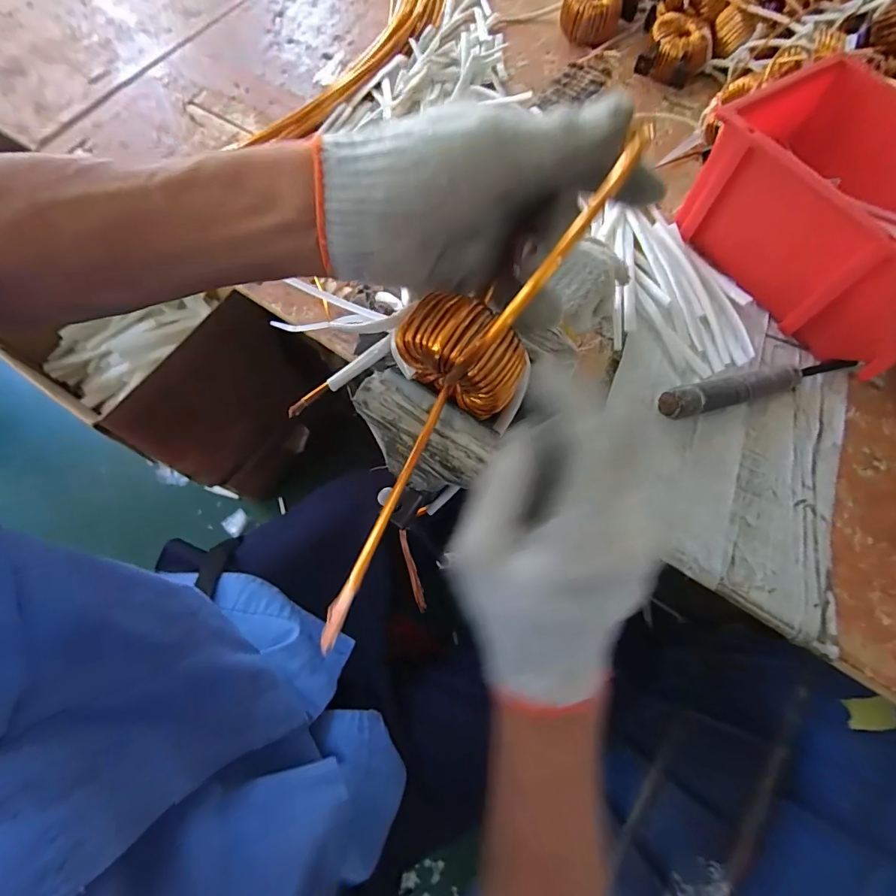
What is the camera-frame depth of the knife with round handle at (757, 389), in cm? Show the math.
Edge pixels: (657, 410), (853, 360)
Actual size across the line of sight ≈ 17.9 cm
Size in pixels = √((853 − 657)² + (410 − 360)²) = 202 px
Focal length ≈ 450 px
Depth = focal length × actual size / size in pixels = 450 × 17.9 / 202 = 39.9 cm
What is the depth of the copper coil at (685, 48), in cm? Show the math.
Edge pixels: (670, 11), (670, 85)
Actual size across the line of sight ≈ 9.1 cm
Size in pixels = 85 − 11 = 74 px
Depth = focal length × actual size / size in pixels = 450 × 9.1 / 74 = 55.3 cm
